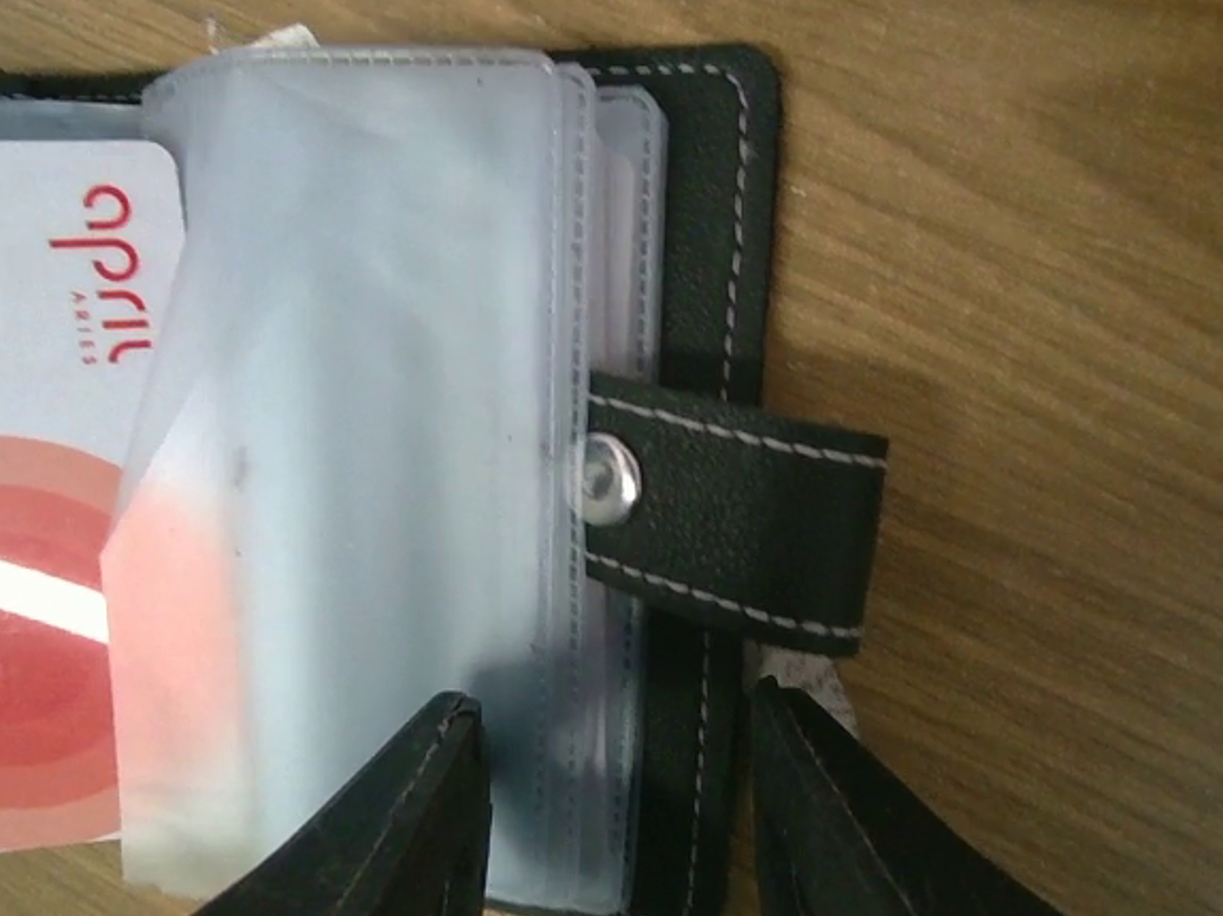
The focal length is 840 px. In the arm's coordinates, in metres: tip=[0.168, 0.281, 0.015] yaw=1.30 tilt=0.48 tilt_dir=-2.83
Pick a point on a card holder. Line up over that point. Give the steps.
Card holder: pixel (725, 578)
Spot straight below the gripper: (621, 739)
Gap right in the image: about 0.014 m
Gap up in the image: about 0.021 m
Image right, in the arm's axes = (cos(yaw), sin(yaw)) = (cos(1.30), sin(1.30)) = (0.267, 0.964)
Image up, in the arm's axes = (-sin(yaw), cos(yaw)) = (-0.964, 0.267)
Move = gap right * image right + gap up * image up = 0.014 * (0.267, 0.964) + 0.021 * (-0.964, 0.267) = (-0.017, 0.019) m
New position = tip + move = (0.168, 0.281) + (-0.017, 0.019) = (0.151, 0.300) m
Distance to move = sqrt((-0.017)^2 + 0.019^2) = 0.025 m
Lined up before moving (within 0.02 m)? 0.025 >= 0.02, so no
